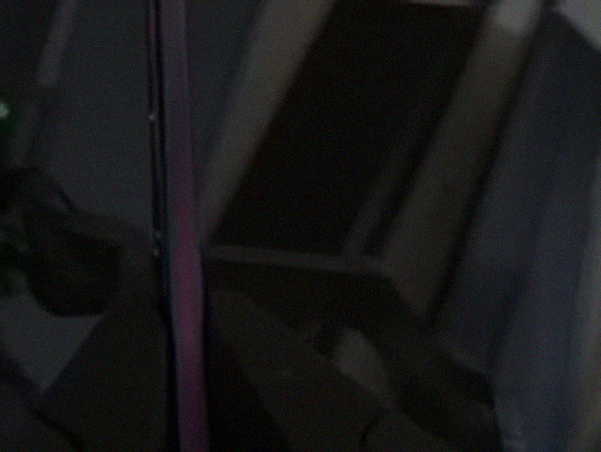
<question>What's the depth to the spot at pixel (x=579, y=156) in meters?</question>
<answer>3.39 m.</answer>
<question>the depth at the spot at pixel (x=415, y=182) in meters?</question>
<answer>3.26 m.</answer>
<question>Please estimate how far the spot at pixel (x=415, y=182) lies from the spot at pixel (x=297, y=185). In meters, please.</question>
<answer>0.39 m.</answer>
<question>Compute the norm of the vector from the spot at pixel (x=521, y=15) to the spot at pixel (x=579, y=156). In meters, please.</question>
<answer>0.51 m.</answer>
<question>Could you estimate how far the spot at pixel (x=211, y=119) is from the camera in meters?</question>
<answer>2.42 m.</answer>
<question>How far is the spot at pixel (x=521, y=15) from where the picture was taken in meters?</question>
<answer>3.30 m.</answer>
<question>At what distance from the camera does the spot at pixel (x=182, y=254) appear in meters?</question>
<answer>0.10 m.</answer>
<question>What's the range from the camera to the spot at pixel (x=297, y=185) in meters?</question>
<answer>3.33 m.</answer>
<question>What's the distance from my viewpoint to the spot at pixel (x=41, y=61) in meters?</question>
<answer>2.04 m.</answer>
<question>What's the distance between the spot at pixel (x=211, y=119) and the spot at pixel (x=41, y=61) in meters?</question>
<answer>0.52 m.</answer>
